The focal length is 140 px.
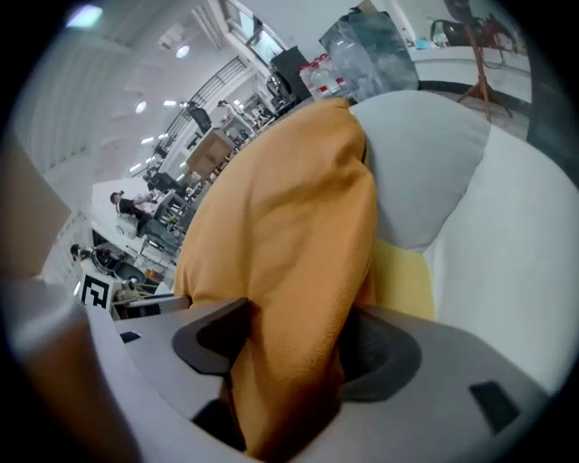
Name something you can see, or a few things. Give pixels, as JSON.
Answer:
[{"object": "yellow pillow", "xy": [403, 281]}]

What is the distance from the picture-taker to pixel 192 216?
87.76 inches

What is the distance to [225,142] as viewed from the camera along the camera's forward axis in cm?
143.2

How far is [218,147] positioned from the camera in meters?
1.446

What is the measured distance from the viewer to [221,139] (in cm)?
138.9

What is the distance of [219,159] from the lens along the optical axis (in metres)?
1.542
